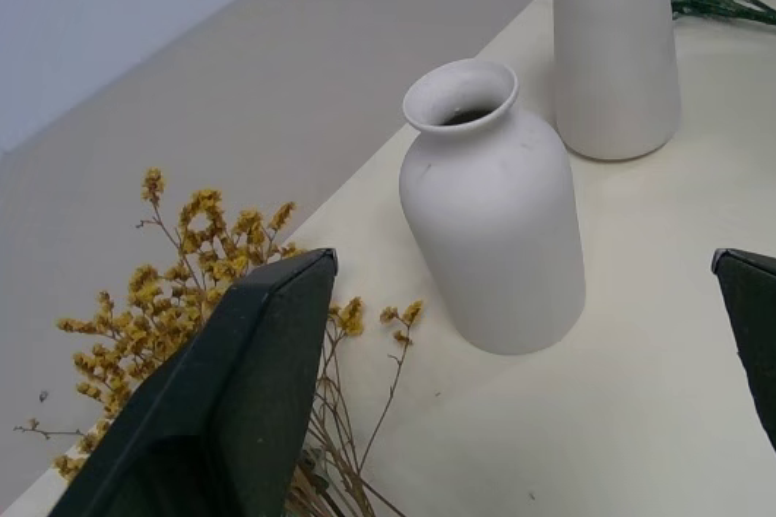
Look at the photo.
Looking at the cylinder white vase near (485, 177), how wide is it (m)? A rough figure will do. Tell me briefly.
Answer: The cylinder white vase near (485, 177) is approximately 0.07m in width.
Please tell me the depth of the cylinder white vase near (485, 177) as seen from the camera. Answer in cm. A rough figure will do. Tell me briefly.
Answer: The camera is separated from the cylinder white vase near (485, 177) by 22cm.
